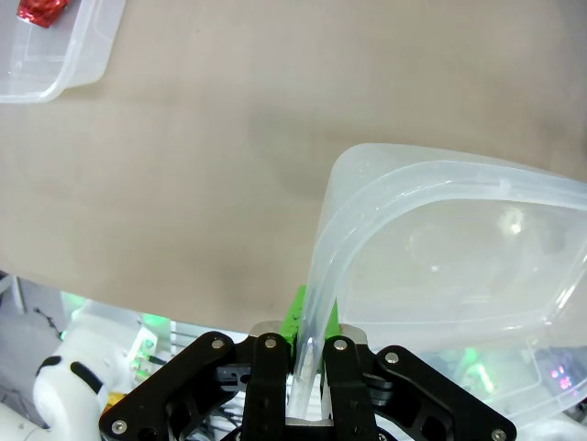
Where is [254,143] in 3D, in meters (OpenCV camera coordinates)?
(-0.039, -0.082, 0.327)

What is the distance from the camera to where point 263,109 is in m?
0.315

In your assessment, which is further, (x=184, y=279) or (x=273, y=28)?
(x=184, y=279)

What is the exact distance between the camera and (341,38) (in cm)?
29.3

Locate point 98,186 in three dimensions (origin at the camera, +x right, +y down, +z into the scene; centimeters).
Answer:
(-22.3, -4.5, 33.5)

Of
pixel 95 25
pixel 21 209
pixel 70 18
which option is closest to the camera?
pixel 95 25

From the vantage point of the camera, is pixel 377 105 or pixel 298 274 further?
pixel 298 274

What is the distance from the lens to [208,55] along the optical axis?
11.64 inches

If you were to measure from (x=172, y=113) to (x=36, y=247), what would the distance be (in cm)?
27.3

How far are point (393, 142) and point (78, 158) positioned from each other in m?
0.352

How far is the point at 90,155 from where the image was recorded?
0.323 meters

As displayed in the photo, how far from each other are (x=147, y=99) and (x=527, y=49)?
44.3cm

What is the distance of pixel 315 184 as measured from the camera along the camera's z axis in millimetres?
341

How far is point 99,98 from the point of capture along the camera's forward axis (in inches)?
11.96

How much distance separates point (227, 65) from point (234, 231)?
0.174 m

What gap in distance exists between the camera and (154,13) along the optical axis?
0.909 feet

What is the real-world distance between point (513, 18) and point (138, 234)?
51.3 centimetres

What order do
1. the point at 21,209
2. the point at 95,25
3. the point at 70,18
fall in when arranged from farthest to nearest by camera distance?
the point at 21,209
the point at 70,18
the point at 95,25

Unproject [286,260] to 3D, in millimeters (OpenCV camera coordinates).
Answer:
(-7, 39, 368)

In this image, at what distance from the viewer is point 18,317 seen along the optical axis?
1.308m

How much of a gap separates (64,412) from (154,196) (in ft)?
1.053

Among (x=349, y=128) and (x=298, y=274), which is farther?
(x=298, y=274)

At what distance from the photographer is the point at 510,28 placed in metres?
0.281
